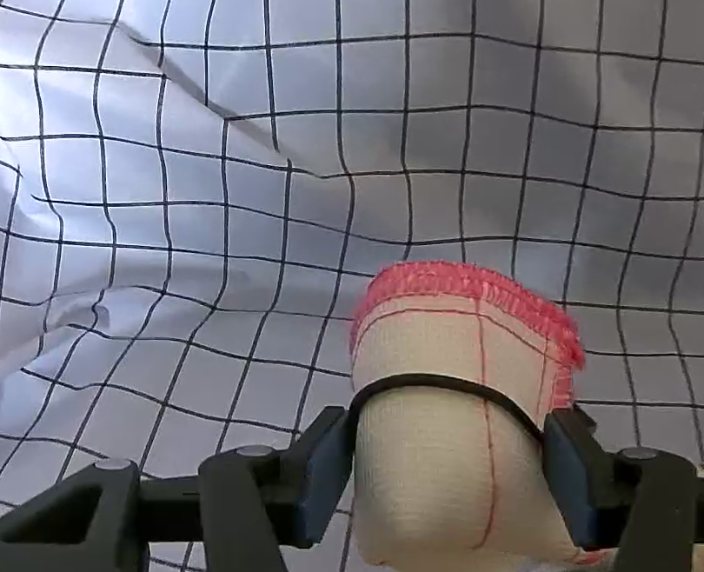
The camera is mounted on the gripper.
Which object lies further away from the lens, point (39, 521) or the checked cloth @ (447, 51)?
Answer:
the checked cloth @ (447, 51)
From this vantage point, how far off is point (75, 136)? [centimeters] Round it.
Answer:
31 centimeters
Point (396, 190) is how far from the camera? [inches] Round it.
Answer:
14 inches
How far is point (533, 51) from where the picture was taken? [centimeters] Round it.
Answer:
30 centimeters
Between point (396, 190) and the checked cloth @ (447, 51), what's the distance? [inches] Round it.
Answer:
3 inches
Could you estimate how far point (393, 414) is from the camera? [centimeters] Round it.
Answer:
13 centimeters
